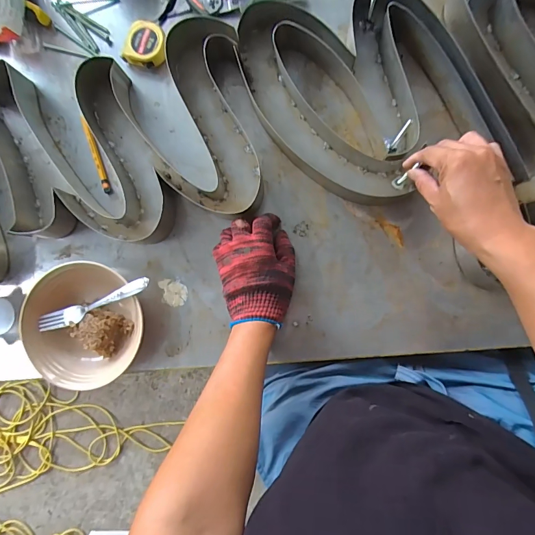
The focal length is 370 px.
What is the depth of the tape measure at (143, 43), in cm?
53.8
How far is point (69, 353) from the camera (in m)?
0.47
